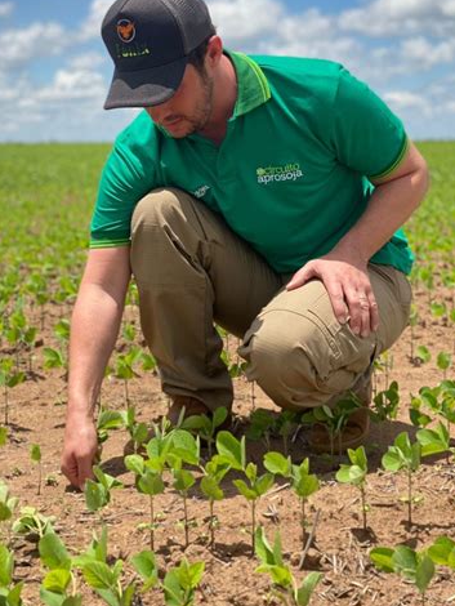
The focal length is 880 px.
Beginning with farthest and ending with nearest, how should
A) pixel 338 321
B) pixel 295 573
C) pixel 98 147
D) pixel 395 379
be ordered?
pixel 98 147, pixel 395 379, pixel 338 321, pixel 295 573

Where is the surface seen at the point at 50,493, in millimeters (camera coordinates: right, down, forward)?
(-568, 612, 2821)

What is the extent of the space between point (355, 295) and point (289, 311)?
22 centimetres

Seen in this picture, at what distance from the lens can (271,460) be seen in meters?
2.50

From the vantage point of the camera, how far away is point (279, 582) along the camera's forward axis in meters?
1.97

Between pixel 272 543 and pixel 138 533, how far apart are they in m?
0.38

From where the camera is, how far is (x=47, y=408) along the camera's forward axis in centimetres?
386

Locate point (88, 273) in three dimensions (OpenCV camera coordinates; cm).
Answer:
(-49, -10, 307)

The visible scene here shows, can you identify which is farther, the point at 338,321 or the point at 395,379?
the point at 395,379

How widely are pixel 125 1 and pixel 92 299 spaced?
0.97 m

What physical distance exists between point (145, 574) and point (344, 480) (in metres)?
0.66

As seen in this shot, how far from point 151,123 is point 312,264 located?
0.80 metres

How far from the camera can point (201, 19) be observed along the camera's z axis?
2761mm

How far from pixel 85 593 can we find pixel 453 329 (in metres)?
3.48

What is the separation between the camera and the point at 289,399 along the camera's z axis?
117 inches

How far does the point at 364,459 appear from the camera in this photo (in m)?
2.49

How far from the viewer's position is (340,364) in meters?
2.92

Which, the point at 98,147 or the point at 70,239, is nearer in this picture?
the point at 70,239

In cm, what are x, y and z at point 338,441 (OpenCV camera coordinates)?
(39, 48, 309)

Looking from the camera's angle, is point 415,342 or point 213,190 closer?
point 213,190

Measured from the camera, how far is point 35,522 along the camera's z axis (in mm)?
2505

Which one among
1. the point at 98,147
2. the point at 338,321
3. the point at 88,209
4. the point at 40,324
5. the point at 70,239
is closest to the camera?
the point at 338,321

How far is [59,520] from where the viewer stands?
8.56 feet
